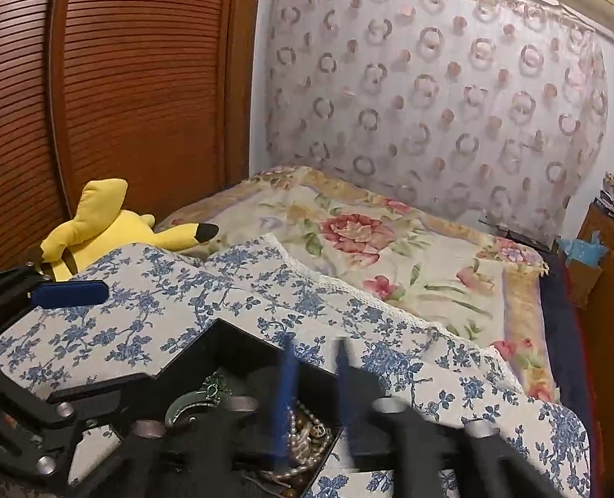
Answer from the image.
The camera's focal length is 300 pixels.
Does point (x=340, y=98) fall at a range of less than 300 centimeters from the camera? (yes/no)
yes
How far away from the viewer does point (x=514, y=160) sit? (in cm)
148.1 centimeters
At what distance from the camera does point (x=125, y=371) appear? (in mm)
237 millimeters
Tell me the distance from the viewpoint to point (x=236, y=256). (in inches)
29.2 inches
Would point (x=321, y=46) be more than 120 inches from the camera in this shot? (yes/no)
no
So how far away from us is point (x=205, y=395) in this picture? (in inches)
8.6 inches
